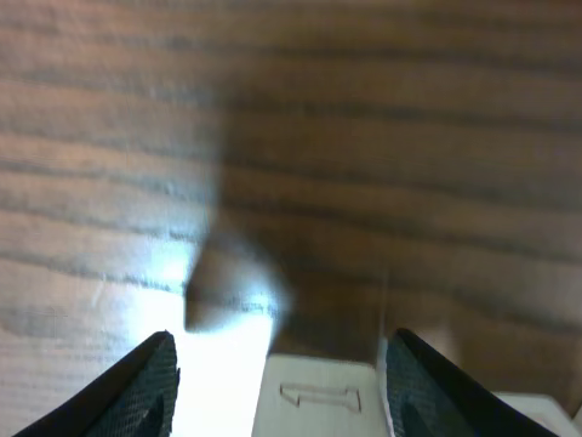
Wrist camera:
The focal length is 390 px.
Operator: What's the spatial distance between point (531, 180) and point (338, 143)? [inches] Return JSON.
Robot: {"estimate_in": 1.7}
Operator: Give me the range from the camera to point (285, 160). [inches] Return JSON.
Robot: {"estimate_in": 3.6}
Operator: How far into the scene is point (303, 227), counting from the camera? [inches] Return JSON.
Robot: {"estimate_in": 3.7}
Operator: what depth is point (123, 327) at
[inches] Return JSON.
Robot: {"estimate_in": 4.1}
